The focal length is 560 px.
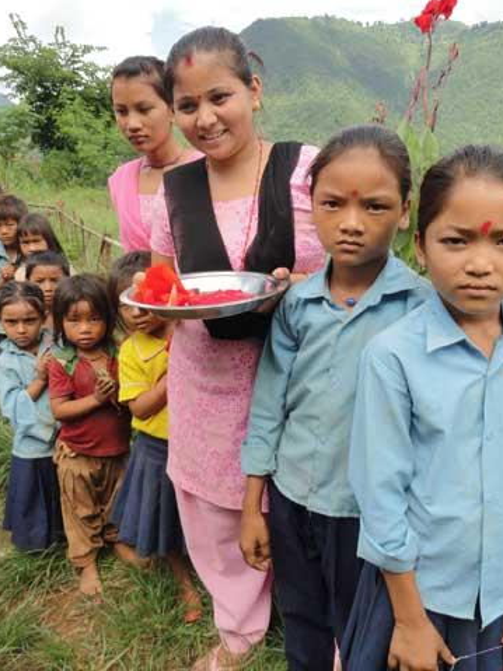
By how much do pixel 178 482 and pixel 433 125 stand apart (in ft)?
4.45

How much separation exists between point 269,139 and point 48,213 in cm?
835

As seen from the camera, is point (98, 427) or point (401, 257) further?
point (98, 427)

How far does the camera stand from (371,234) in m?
1.22

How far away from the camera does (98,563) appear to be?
8.62 ft

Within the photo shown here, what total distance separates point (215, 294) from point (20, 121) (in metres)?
18.8

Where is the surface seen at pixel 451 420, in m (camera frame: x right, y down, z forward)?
(0.39, 0.16, 1.09)

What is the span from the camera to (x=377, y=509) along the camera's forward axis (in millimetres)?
1133

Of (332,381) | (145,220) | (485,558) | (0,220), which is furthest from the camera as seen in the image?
(0,220)

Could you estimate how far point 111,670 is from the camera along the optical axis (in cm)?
210

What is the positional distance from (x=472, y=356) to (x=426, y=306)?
13cm

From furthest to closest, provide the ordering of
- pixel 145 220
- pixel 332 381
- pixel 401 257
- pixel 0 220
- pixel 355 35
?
pixel 355 35 > pixel 0 220 > pixel 145 220 > pixel 401 257 > pixel 332 381

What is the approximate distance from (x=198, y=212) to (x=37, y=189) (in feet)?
46.9

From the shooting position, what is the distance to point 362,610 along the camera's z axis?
127 centimetres

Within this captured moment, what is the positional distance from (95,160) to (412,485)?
17.3 metres

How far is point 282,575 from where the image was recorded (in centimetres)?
160

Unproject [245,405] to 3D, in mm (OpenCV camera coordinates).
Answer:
(-17, 207, 1663)

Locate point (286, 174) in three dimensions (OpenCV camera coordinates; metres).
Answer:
(0.09, -0.42, 1.46)

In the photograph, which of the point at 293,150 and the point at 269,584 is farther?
the point at 269,584

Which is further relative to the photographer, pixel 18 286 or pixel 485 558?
pixel 18 286

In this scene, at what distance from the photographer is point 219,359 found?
1.61 m

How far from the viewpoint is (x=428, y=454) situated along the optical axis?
1.13 meters

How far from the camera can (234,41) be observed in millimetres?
1430
